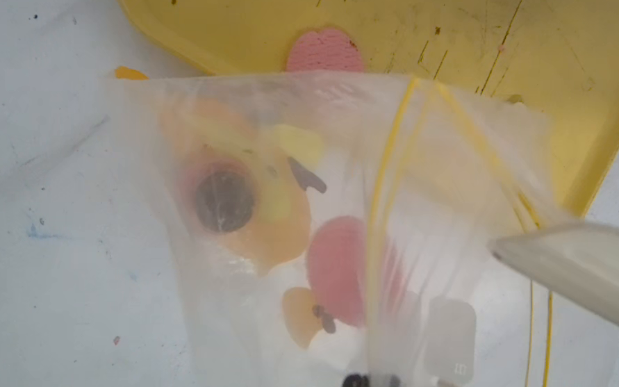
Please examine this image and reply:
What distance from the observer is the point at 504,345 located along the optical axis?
0.326 meters

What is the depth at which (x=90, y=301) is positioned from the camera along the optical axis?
0.886 ft

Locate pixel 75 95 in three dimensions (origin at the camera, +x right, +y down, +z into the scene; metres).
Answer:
(-0.116, -0.047, 0.242)

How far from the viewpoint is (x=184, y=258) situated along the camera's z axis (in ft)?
0.886

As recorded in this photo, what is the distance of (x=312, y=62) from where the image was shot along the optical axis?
0.249 metres

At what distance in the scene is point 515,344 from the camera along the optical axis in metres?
0.327

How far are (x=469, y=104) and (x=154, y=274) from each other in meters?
0.201

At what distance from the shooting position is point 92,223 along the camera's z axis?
0.851ft

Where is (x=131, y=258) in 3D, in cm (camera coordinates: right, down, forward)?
(-9.4, 3.1, 26.7)

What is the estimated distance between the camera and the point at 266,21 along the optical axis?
0.796ft

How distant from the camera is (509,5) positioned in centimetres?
26.0

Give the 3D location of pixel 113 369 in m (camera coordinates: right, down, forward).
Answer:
(-0.105, 0.088, 0.282)

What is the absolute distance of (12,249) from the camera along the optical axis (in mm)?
257

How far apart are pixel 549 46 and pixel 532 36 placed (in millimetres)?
14

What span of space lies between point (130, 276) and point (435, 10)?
0.219 m
